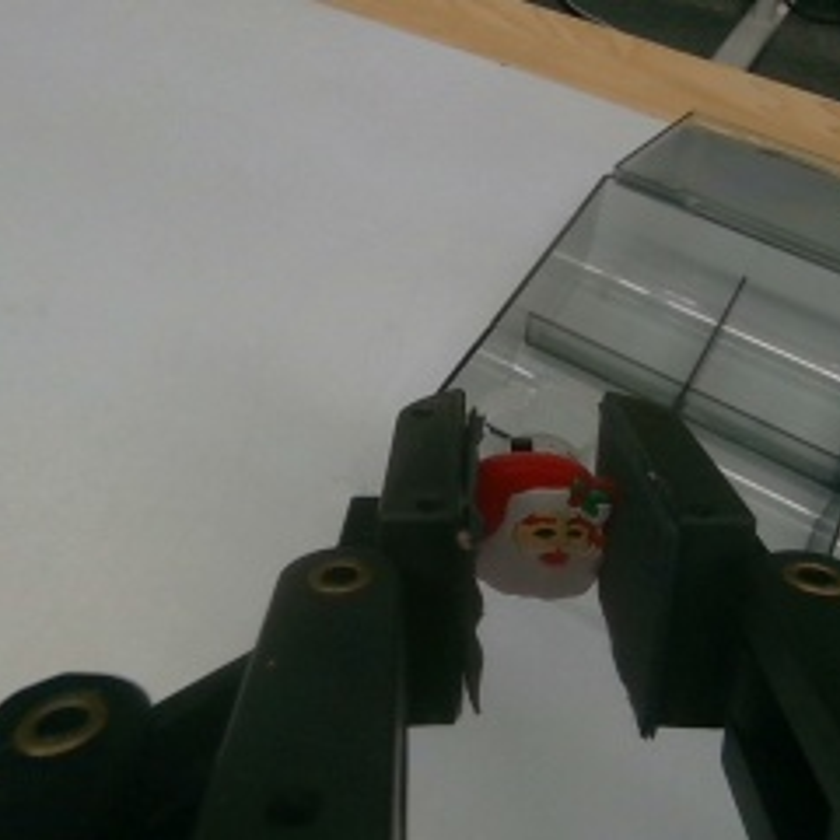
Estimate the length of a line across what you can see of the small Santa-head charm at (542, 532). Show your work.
Physical size ≈ 1.9 cm
Edge pixels: (540, 597), (545, 453)
Size in the image = √((545 - 540)² + (597 - 453)²) = 144 px
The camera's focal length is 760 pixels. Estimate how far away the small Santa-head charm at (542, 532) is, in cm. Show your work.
Depth = focal length · physical size / size in the image = 760 · 1.9 / 144 = 10.0 cm
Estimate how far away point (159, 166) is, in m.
0.34
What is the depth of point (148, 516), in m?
0.25
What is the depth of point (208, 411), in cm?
27.3
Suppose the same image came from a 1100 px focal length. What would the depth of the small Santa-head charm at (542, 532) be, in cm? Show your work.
Depth = focal length · physical size / size in the image = 1100 · 1.9 / 144 = 14.5 cm
